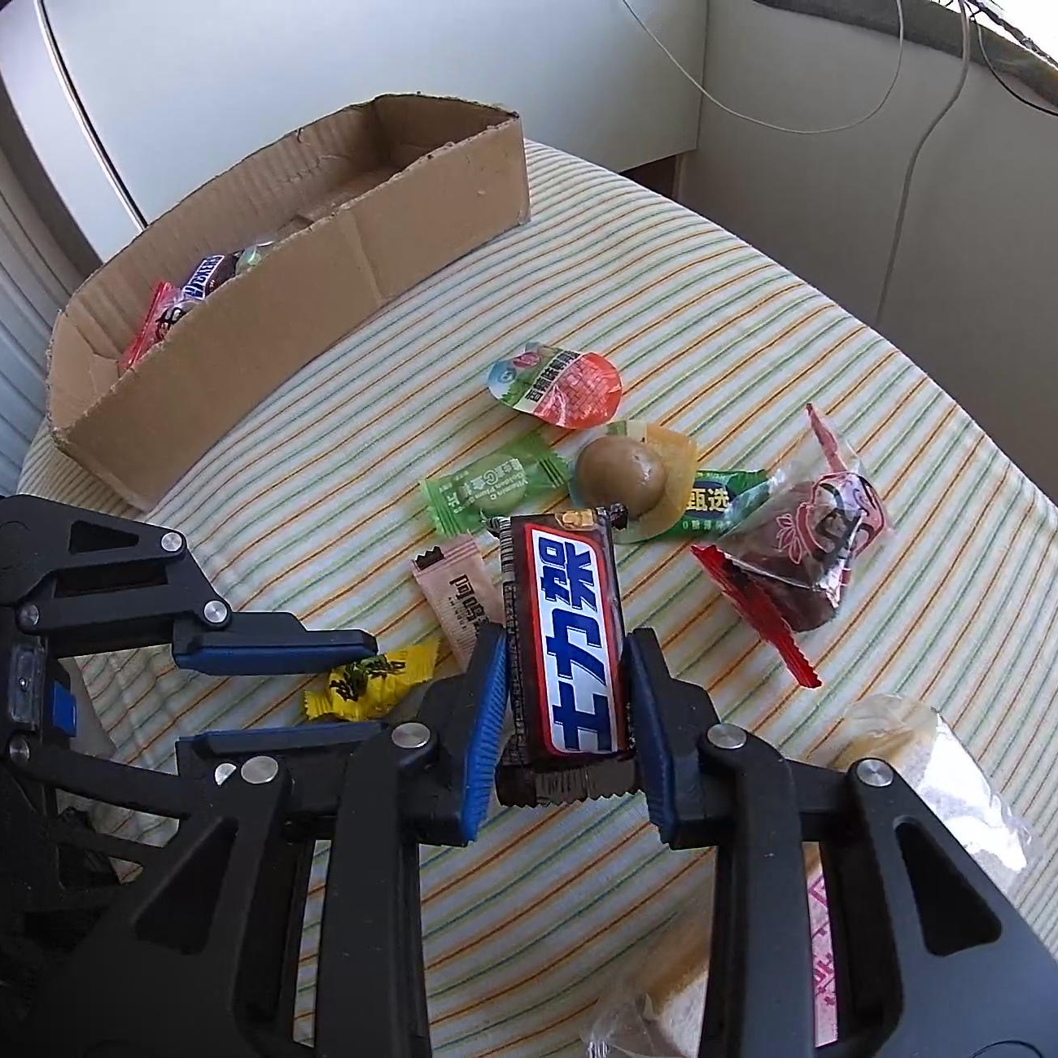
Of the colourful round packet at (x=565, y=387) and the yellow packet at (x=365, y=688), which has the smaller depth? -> yellow packet
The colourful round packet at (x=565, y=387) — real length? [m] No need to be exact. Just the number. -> 0.05
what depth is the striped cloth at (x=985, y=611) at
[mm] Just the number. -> 130
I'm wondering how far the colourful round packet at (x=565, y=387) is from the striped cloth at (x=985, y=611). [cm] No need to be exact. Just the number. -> 17
